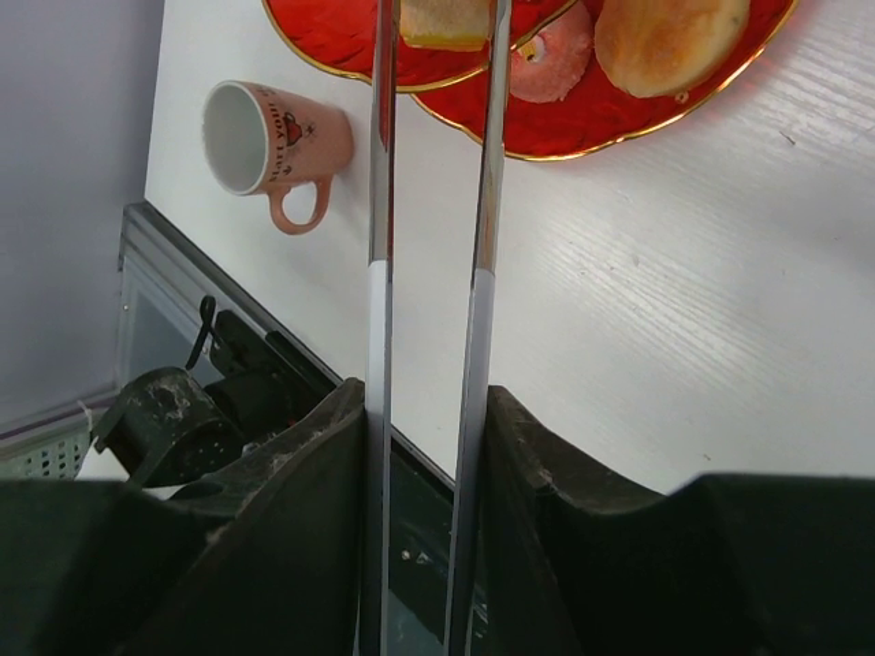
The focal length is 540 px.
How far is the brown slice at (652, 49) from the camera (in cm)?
22.9
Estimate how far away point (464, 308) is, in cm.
37.3
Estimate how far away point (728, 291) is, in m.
0.27
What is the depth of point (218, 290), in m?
0.53
